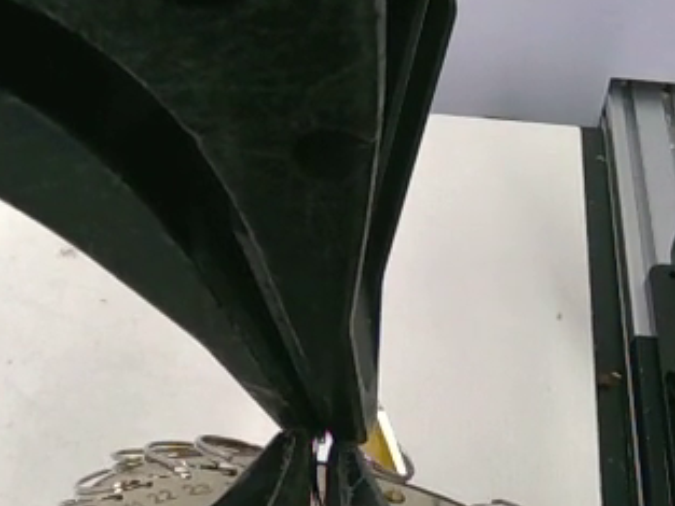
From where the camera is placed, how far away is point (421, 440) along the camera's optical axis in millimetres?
423

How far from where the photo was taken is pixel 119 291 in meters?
0.50

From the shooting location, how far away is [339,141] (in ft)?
0.28

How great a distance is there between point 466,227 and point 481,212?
0.061 ft

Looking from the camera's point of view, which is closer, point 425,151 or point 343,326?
point 343,326

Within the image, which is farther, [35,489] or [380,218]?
[35,489]

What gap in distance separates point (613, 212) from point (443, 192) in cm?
11.3

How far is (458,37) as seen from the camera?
658mm

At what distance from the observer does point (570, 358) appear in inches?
18.26

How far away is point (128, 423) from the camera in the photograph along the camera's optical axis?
43.1cm

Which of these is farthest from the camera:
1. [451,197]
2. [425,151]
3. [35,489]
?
[425,151]

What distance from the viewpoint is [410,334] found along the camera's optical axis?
476 millimetres

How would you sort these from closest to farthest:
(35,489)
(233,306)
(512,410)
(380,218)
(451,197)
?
1. (233,306)
2. (380,218)
3. (35,489)
4. (512,410)
5. (451,197)

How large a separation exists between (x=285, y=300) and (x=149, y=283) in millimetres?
18

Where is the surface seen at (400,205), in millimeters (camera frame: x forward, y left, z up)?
(144, -11, 8)

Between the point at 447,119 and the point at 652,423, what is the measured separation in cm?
28.8

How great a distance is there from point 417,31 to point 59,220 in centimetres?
5.5

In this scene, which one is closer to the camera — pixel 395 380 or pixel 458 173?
pixel 395 380

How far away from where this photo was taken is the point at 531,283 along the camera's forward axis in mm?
508

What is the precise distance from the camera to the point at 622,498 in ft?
1.31

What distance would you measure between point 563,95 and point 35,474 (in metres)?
0.48

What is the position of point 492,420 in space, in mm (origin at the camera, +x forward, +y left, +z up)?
(432, -80, -87)

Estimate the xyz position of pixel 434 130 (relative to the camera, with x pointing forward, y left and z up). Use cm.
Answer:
(62.3, -7.0, 8.6)
